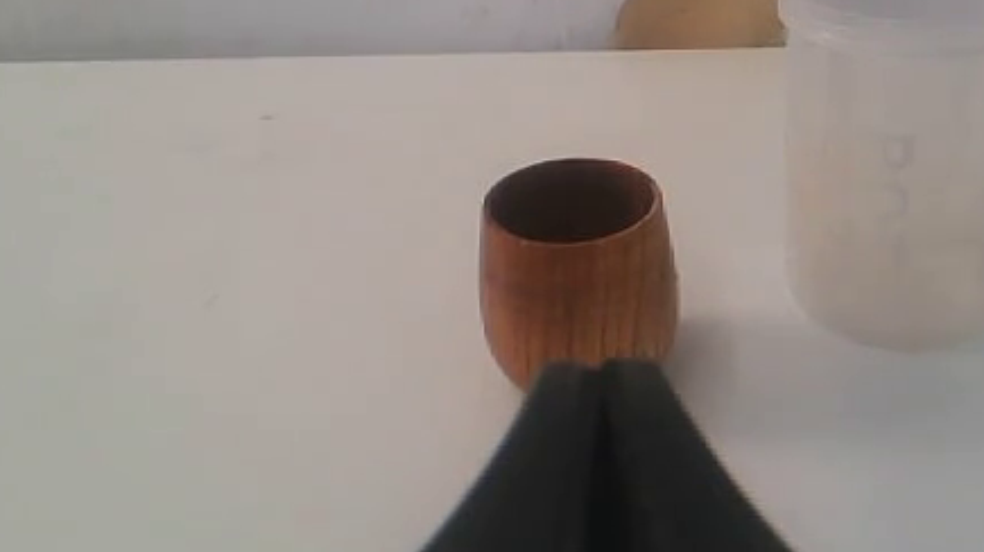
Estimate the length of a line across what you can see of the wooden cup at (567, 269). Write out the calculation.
True size ≈ 6.9 cm
Edge pixels: (480, 286), (671, 250)
Apparent size = sqrt((671 - 480)^2 + (286 - 250)^2) = 194 px
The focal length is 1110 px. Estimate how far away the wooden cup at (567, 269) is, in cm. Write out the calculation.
Depth = focal length * true size / apparent size = 1110 * 6.9 / 194 = 39.5 cm
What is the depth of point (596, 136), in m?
0.63
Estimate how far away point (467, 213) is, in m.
0.56
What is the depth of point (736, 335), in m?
0.45
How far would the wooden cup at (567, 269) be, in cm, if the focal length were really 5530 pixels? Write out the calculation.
Depth = focal length * true size / apparent size = 5530 * 6.9 / 194 = 196.7 cm
